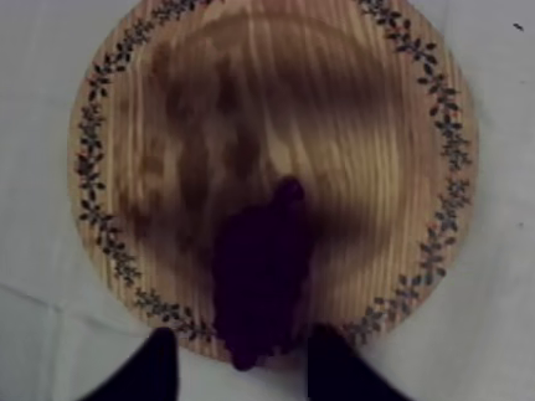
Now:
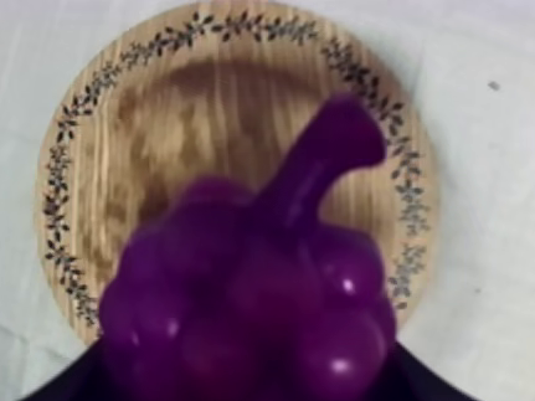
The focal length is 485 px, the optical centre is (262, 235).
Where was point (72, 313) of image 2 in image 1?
[110, 274]
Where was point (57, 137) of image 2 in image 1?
[89, 95]
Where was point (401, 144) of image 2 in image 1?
[437, 82]
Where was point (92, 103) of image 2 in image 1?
[124, 60]
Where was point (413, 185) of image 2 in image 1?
[452, 121]
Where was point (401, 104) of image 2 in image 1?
[434, 44]
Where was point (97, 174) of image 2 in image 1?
[132, 129]
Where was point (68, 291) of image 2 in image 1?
[105, 251]
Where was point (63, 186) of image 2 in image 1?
[97, 144]
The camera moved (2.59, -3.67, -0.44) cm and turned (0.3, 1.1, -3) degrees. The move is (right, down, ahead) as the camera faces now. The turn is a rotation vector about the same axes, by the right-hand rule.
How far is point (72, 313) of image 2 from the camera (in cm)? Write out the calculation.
In image 1: (110, 274)
Lens distortion: too large to triangulate
Depth: about 36.4 cm
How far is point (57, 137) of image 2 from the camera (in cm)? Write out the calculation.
In image 1: (89, 95)
Lens distortion: too large to triangulate
Depth: about 35.2 cm
